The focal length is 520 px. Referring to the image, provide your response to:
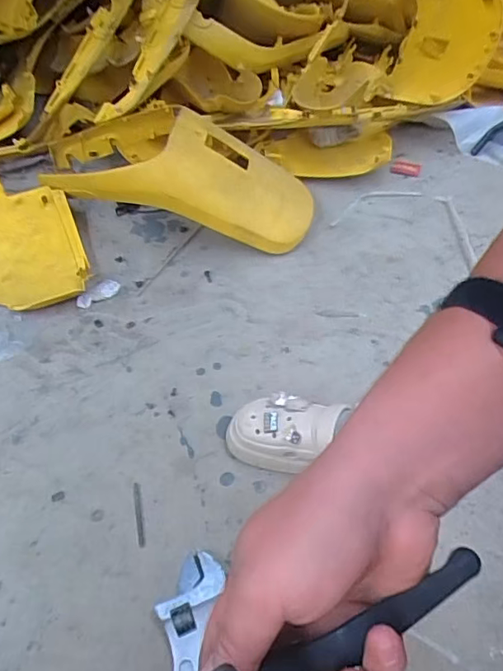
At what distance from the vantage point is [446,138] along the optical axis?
1.357 metres

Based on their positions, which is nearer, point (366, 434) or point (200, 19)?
point (366, 434)

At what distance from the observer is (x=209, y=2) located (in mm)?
1350

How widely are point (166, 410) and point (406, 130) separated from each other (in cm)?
98.2

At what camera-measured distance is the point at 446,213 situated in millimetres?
1177

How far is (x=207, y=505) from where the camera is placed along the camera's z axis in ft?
2.494

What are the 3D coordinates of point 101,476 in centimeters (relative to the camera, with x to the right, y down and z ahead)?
(-22.9, 21.5, 78.8)

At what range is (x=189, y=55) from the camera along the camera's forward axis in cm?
134.4

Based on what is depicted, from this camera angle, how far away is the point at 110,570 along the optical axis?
0.705 meters

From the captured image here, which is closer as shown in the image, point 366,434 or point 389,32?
point 366,434

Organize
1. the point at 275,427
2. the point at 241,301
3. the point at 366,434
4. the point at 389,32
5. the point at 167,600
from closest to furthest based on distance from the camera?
the point at 366,434 < the point at 167,600 < the point at 275,427 < the point at 241,301 < the point at 389,32

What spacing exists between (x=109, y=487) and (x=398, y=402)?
2.085 feet

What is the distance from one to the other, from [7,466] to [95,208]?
0.615 metres

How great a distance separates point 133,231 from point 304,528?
3.303 feet

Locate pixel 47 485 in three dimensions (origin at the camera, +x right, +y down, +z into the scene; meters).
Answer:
(-0.308, 0.226, 0.781)

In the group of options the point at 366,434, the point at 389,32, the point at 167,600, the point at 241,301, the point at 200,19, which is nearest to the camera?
the point at 366,434

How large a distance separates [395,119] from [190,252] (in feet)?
2.150

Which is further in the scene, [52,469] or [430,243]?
[430,243]

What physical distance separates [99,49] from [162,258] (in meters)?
0.598

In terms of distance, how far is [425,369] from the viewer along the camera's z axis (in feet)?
0.796

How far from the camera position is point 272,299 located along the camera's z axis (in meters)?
1.013

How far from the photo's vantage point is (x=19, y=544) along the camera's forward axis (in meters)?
0.725

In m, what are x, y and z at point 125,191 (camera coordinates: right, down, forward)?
(-0.248, -0.284, 1.024)
